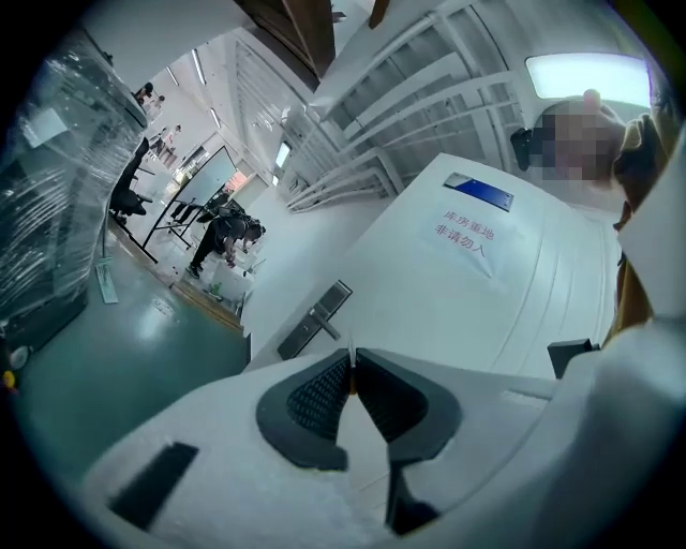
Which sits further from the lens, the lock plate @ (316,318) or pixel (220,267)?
pixel (220,267)
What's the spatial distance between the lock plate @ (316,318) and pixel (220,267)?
2568 millimetres
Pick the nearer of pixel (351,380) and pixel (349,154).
pixel (351,380)
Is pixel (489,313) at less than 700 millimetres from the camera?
yep
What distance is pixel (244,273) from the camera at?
2628 millimetres
